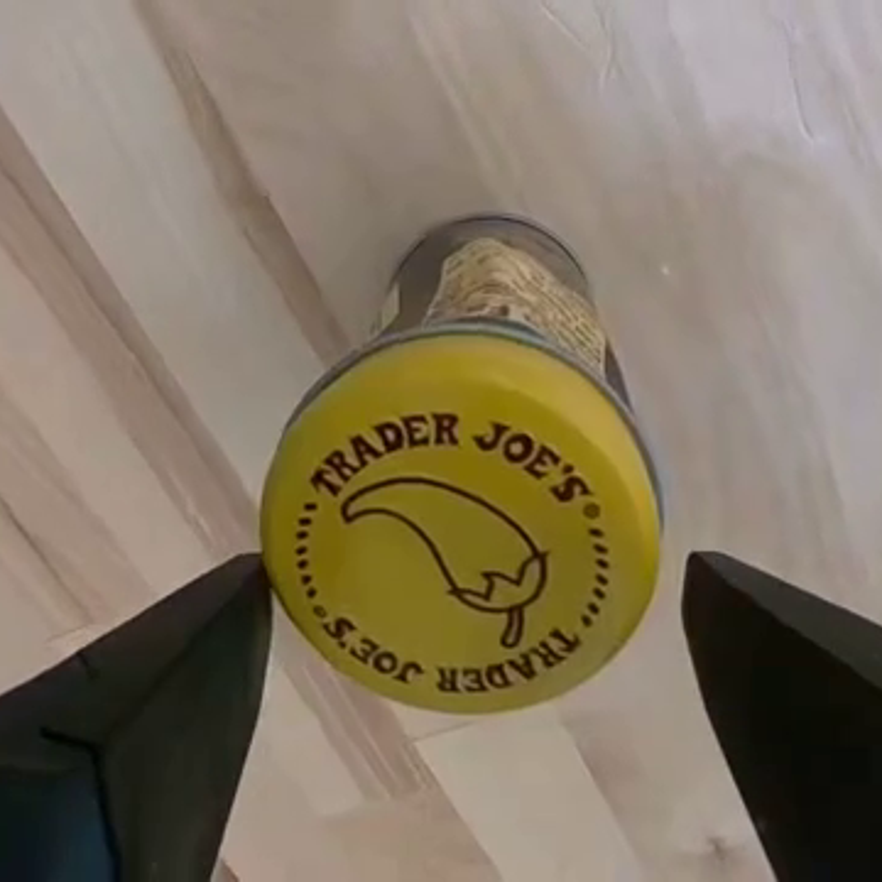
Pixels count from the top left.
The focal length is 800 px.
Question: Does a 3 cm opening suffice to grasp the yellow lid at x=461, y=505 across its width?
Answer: No

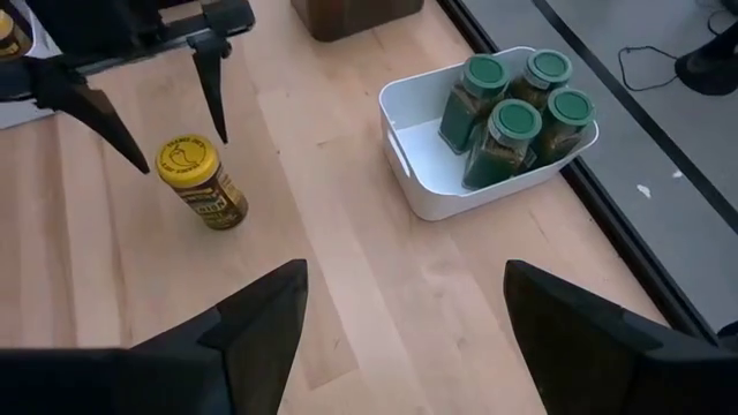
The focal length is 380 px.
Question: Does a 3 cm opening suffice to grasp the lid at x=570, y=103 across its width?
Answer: No

